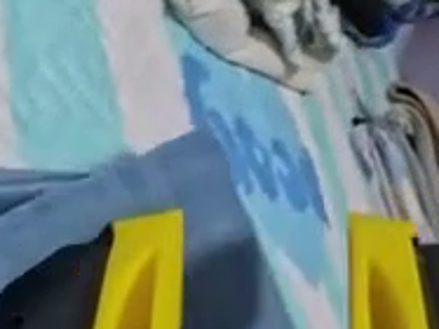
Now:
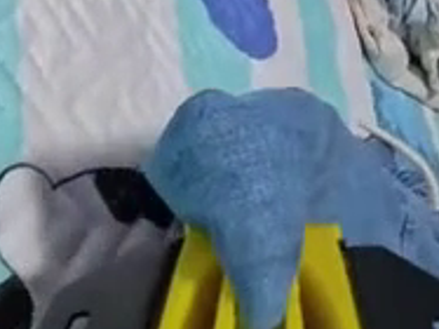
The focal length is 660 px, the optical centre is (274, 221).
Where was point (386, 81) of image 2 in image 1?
[213, 51]
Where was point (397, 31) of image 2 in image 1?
out of view
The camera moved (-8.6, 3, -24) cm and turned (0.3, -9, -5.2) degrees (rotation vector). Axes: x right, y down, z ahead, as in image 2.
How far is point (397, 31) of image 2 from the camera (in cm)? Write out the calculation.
Match in image 1: out of view, so can't triangulate
Estimated depth ≈ 69.6 cm
